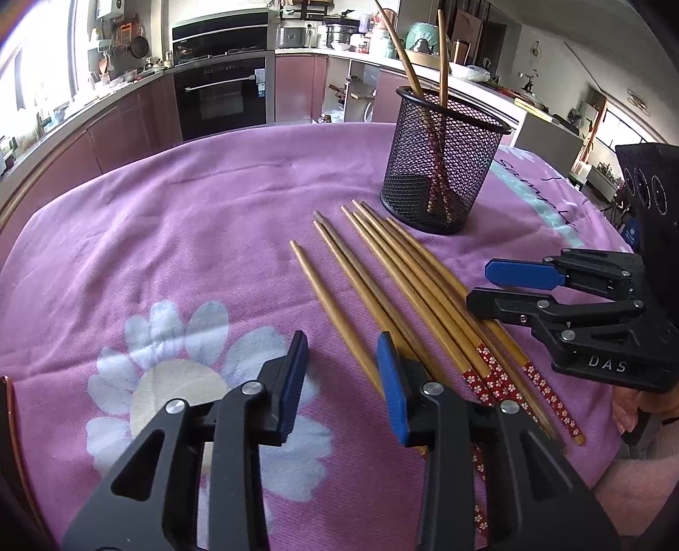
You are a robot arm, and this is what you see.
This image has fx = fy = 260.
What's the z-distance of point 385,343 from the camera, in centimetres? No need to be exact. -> 11
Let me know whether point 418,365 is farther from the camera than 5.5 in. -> nope
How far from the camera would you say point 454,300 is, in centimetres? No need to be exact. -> 15
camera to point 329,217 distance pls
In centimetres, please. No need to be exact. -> 19
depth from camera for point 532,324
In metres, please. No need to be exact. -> 0.10
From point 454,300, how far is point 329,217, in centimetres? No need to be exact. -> 11
